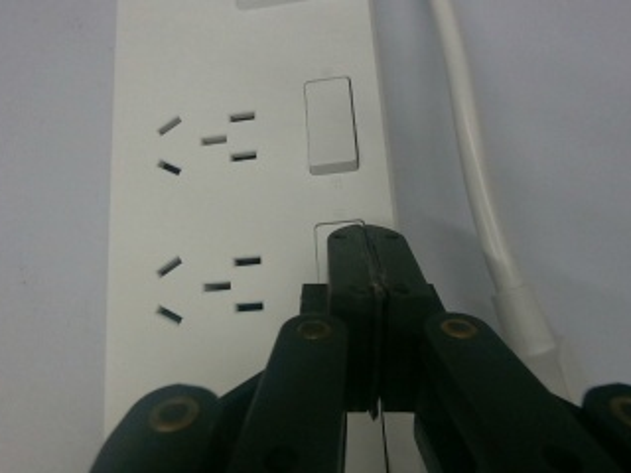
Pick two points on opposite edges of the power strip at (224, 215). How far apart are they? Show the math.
True span ≈ 8.5 cm
Endpoints: (111, 213), (393, 218)
Apparent span = sqrt((393 - 111)^2 + (218 - 213)^2) = 282 px
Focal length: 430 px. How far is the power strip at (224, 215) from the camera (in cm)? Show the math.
Depth = focal length * true span / apparent span = 430 * 8.5 / 282 = 13.0 cm
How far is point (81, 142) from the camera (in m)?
0.166
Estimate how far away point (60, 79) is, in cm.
17.3
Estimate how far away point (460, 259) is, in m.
0.135
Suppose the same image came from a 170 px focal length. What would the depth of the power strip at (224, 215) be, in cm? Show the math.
Depth = focal length * true span / apparent span = 170 * 8.5 / 282 = 5.1 cm
